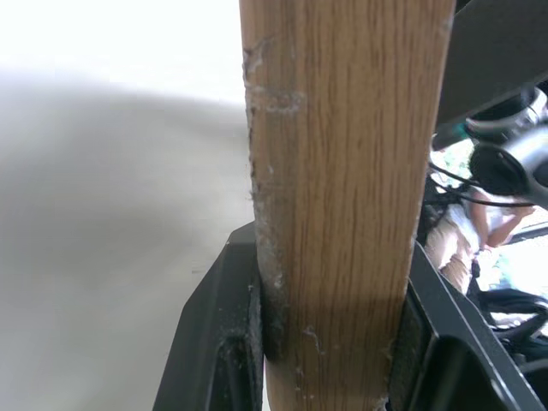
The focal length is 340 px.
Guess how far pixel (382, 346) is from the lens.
around 0.064 metres
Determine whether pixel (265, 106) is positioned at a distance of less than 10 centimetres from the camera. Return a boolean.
true
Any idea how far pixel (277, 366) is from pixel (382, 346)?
around 0.022 metres
